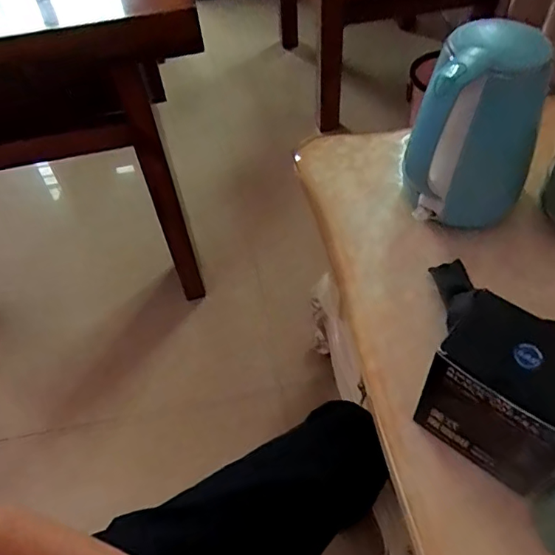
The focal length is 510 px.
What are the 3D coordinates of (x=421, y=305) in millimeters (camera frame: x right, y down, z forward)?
(166, 32, 587)

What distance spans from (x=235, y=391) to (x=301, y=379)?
15.6cm

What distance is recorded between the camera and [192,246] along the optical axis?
142.1 centimetres

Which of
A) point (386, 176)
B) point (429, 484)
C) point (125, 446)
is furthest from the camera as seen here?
point (125, 446)

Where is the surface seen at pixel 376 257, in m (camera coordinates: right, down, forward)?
(0.127, -0.025, 0.654)

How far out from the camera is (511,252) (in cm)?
63.9

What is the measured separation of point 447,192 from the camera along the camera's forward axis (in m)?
0.606

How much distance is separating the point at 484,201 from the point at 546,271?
0.120 meters

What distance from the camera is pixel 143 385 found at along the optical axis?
1.242 meters

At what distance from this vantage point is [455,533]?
442 millimetres

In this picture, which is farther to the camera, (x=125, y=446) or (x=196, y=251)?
(x=196, y=251)

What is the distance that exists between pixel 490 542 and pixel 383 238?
37.3 centimetres

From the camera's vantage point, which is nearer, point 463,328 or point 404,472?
point 463,328

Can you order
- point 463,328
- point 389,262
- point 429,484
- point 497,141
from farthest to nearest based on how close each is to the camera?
1. point 389,262
2. point 497,141
3. point 429,484
4. point 463,328

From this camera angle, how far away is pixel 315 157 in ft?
2.682

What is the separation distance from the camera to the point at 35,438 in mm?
1138

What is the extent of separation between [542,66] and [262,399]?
2.824ft

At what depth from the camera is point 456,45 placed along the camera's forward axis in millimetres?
557

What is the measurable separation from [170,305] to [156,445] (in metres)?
0.383

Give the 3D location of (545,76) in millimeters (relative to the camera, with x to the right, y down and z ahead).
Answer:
(289, -217, 550)

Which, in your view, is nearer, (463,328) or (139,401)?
(463,328)

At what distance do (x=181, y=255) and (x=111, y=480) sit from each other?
58.7cm

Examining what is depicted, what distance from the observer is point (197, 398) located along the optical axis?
3.912 feet
